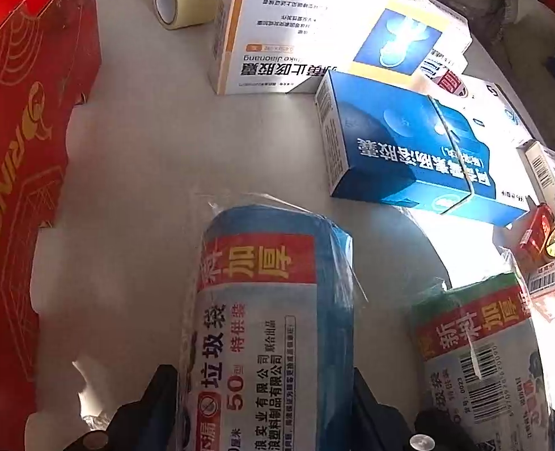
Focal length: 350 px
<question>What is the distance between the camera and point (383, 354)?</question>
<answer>The distance from the camera to point (383, 354) is 14.0 centimetres.</answer>
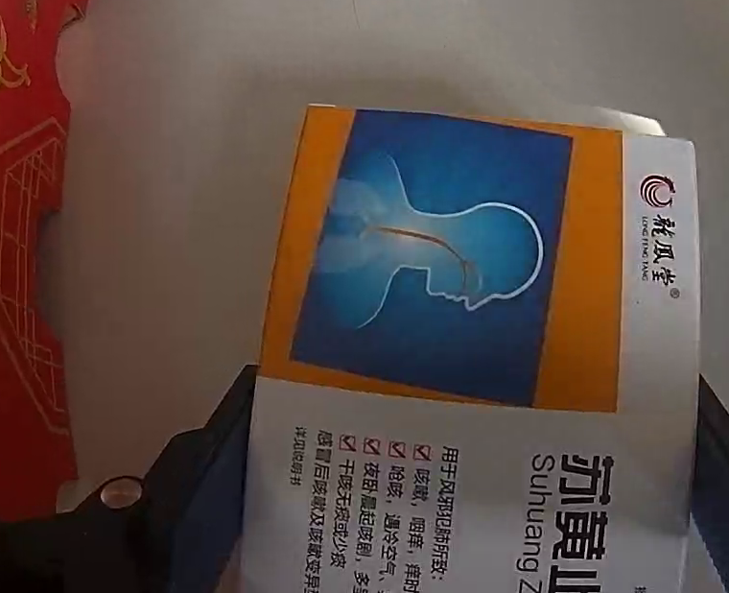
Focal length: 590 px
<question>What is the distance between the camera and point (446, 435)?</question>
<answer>The distance from the camera to point (446, 435) is 10.2 centimetres.</answer>
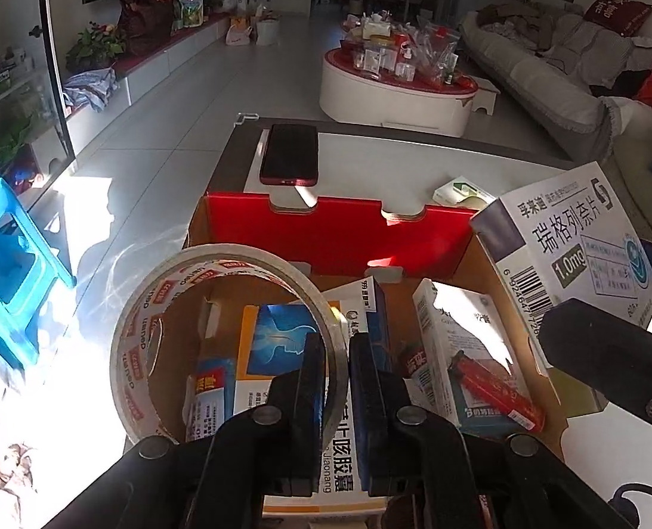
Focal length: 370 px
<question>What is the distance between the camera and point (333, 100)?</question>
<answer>The distance from the camera to point (333, 100) is 148.6 centimetres.</answer>
